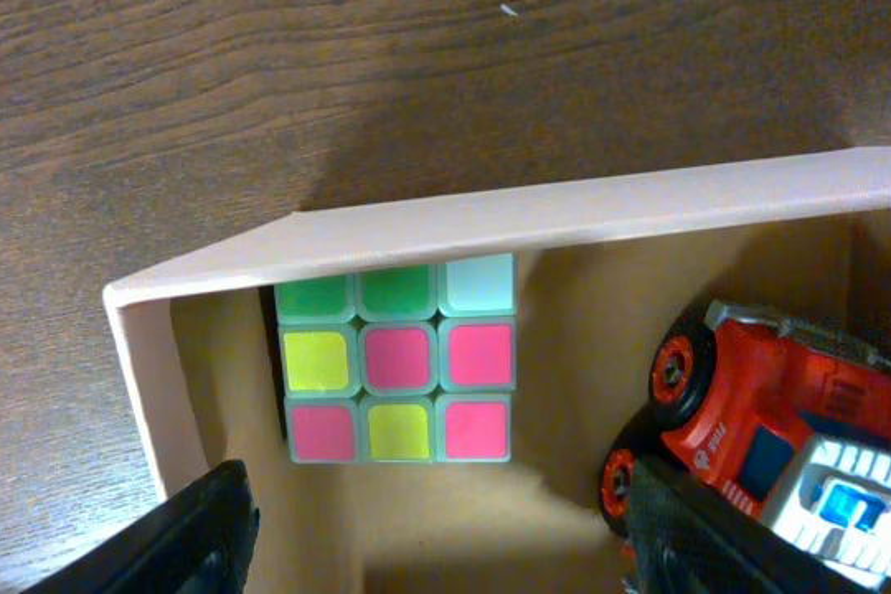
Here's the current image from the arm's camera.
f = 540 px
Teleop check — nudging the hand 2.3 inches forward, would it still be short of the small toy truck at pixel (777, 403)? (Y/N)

N

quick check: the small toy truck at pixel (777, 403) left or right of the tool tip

Right.

